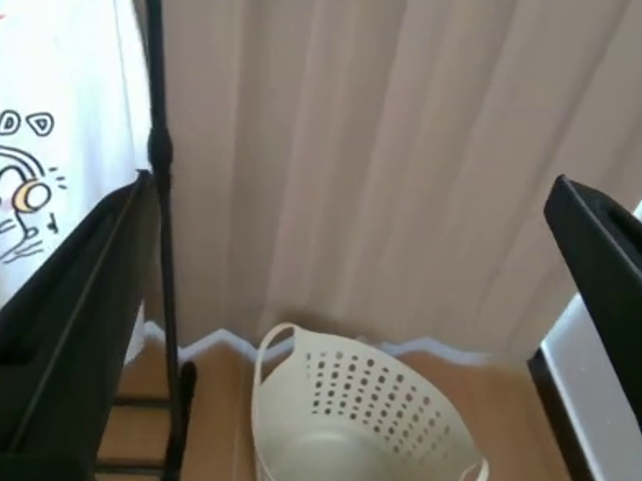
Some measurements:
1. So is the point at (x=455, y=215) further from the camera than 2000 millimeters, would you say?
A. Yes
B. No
B
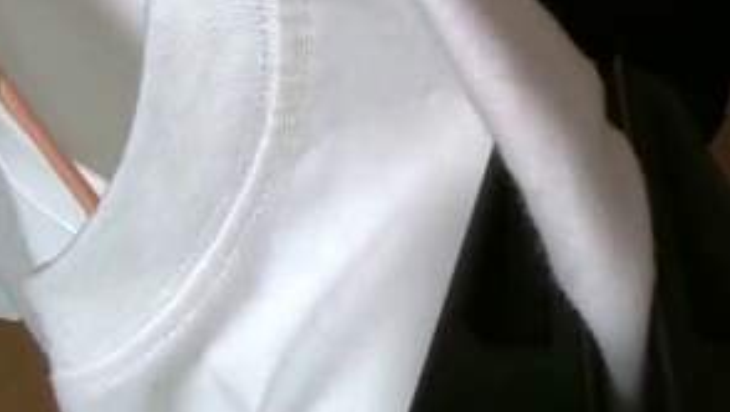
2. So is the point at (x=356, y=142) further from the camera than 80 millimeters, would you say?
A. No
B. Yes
B
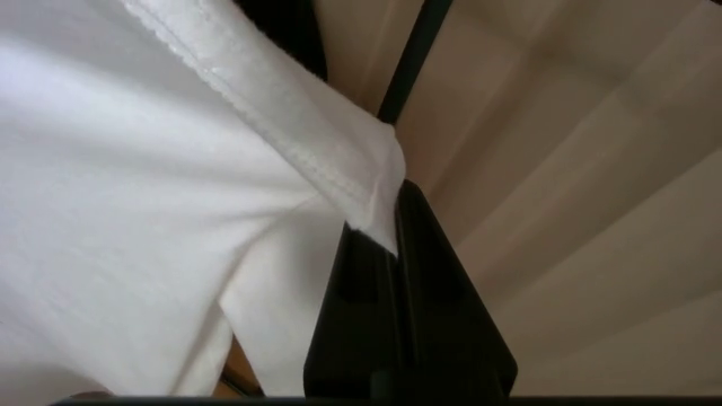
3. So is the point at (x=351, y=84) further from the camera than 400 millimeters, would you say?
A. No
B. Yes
B
